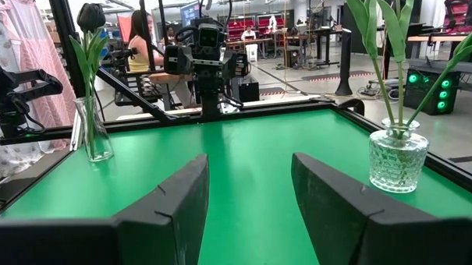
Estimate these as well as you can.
Left or right: which way must the jaws travel to line up with the thin green stem seen at (374, 61)?
Answer: Right.
how do i move the hand so it points straight at the vivid green leaf seen at (357, 8), left/right and up/down
[mm]
Answer: Right by 172 mm, up by 84 mm.
In the image seen by the wrist camera, must the arm shift upward or downward to aim at the thin green stem seen at (374, 61)?
Answer: Up.
Tell me the along-axis distance from the gripper's tips to the vivid green leaf seen at (357, 8). [mm]
Answer: Around 279 mm.
How far ahead of your fingertips is the thin green stem seen at (374, 61), counting only the way the gripper faces (mm)?
Answer: Around 263 mm.
